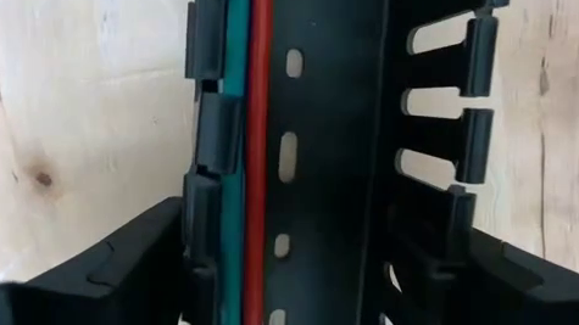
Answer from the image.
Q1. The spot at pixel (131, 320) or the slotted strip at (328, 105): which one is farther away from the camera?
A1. slotted strip at (328, 105)

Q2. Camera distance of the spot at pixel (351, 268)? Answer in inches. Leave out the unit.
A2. 4.3

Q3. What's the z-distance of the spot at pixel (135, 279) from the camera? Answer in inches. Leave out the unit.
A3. 2.5

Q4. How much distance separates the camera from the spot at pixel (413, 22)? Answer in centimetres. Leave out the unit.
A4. 9.0

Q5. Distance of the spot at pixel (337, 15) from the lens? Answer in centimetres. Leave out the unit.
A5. 9.7

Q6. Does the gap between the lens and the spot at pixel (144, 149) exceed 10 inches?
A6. No

